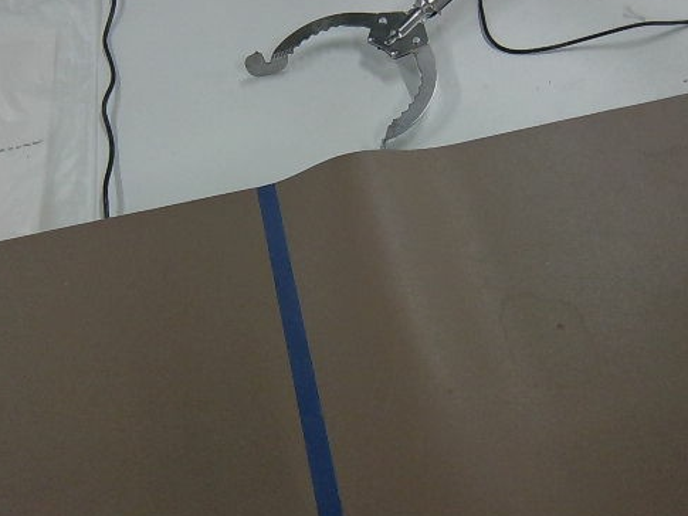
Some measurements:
| Euclidean the spot at (602, 71)–the spot at (91, 460) (inches) | 18 |
| viewer distance to the spot at (475, 499) (inches) | 11 |
| dist the spot at (346, 383) to the spot at (531, 472) (inches) | 3 |
| camera range to the spot at (531, 472) (inches) | 11 |
| distance from the spot at (16, 43) to the spot at (475, 499) (inches) | 22 |
